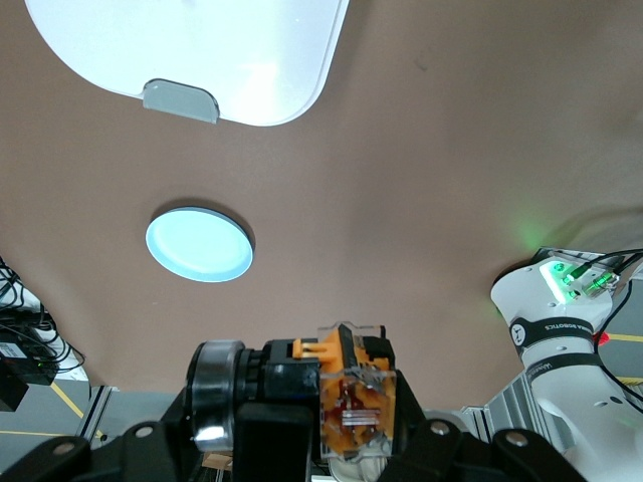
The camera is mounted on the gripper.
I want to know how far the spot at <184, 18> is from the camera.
I'd say 29.5 centimetres.
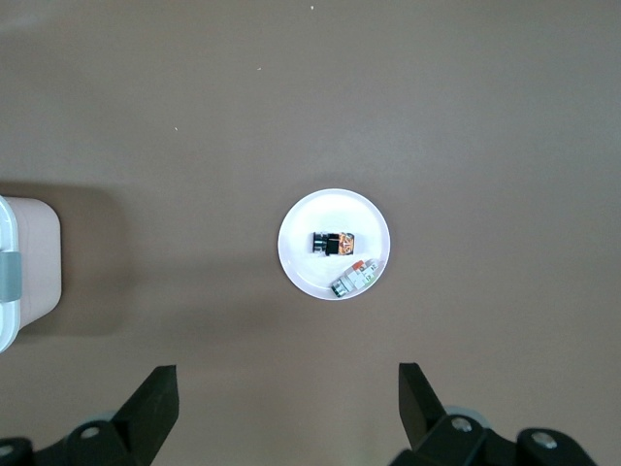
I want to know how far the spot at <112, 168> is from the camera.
I'd say 61.8 centimetres.
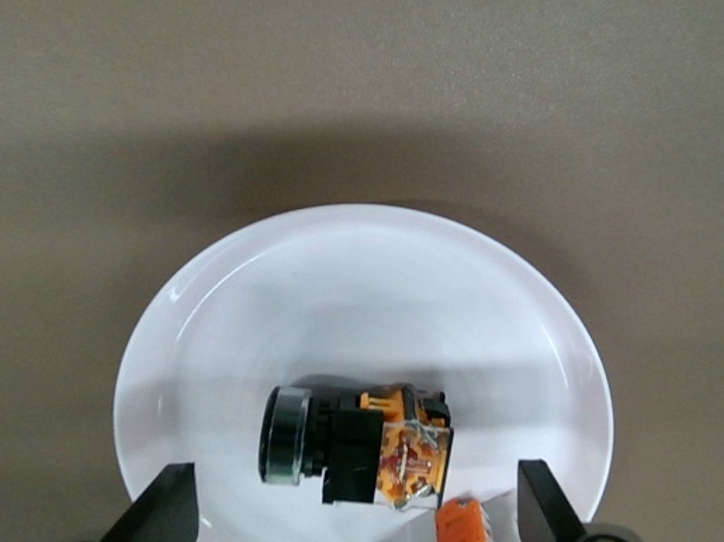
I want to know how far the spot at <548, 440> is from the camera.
I'd say 21.0 centimetres.
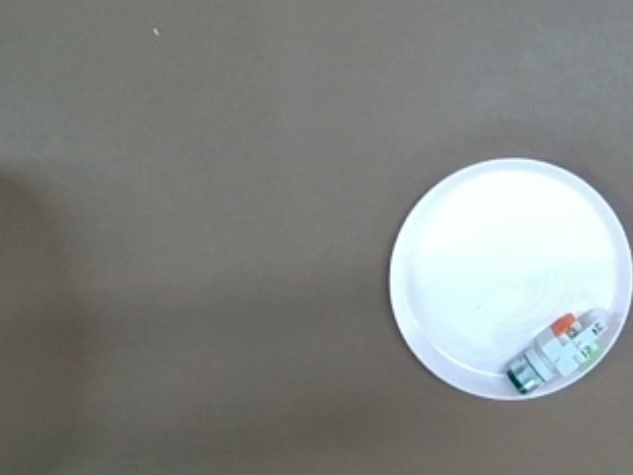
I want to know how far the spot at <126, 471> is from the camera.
I'd say 66.1 centimetres.
